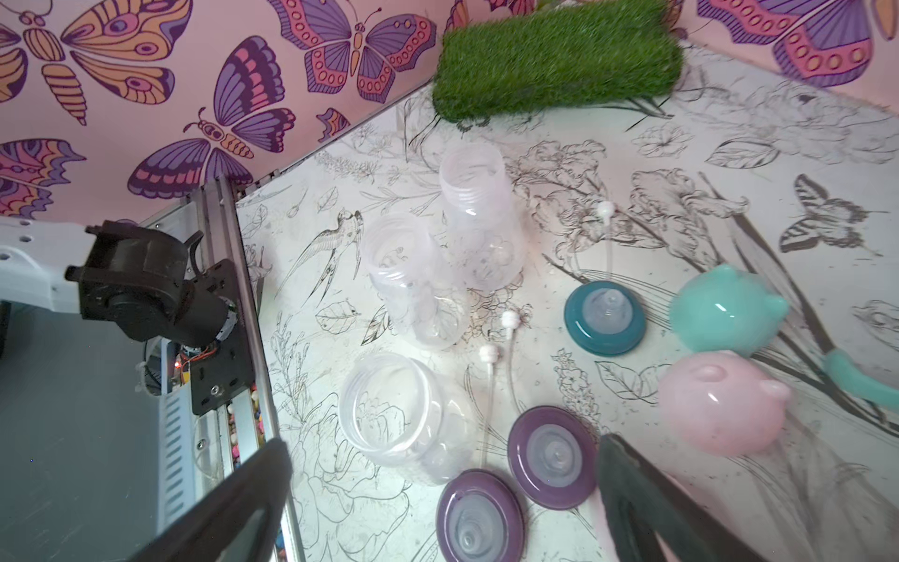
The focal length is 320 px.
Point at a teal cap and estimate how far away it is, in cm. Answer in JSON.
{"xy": [725, 306], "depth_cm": 24.4}
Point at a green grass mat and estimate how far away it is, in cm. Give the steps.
Location: (555, 59)
Endpoints: (437, 72), (678, 45)
Span in the image = √((678 − 437)² + (72 − 45)²) = 243 px
True span ≈ 33.7 cm
Distance = focal length × true span / span in the image = 320 × 33.7 / 243 = 44.4 cm
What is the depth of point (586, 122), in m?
0.434
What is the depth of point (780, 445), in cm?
23.1
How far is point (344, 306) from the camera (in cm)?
38.5
